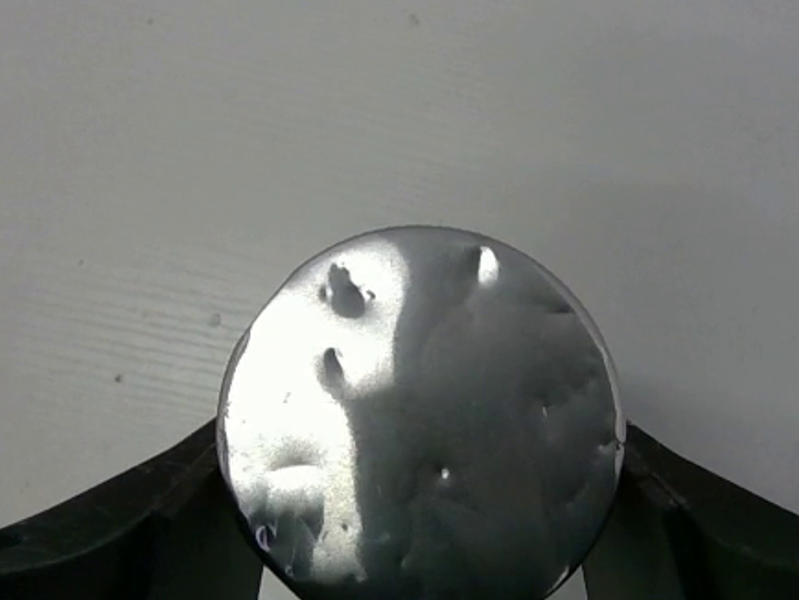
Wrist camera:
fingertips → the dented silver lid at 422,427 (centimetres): 5.3
